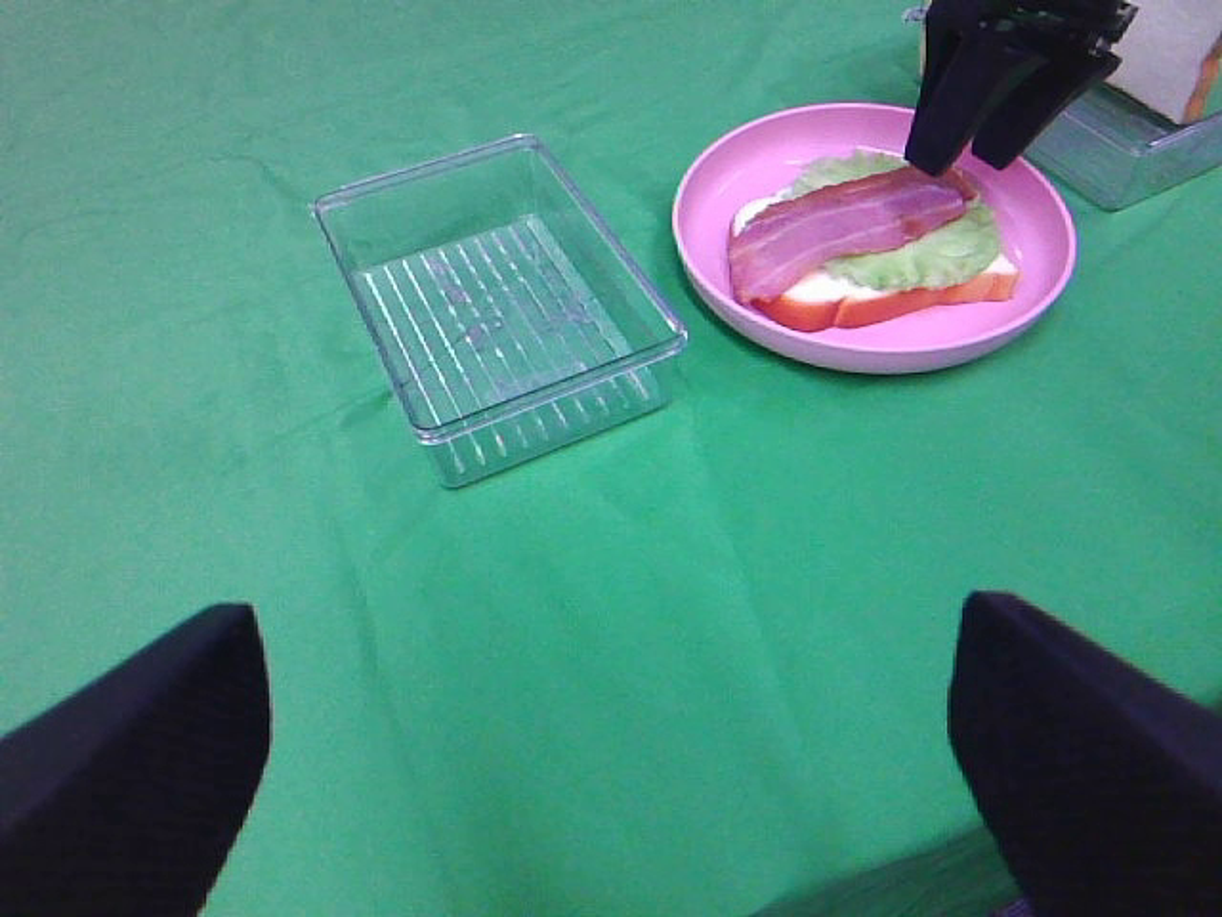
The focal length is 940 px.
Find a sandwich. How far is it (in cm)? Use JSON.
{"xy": [871, 239], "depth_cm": 49.8}
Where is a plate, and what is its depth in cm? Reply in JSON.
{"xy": [760, 153], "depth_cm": 57.3}
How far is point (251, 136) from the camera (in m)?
0.64
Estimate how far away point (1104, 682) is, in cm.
9.3
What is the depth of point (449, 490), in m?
0.44
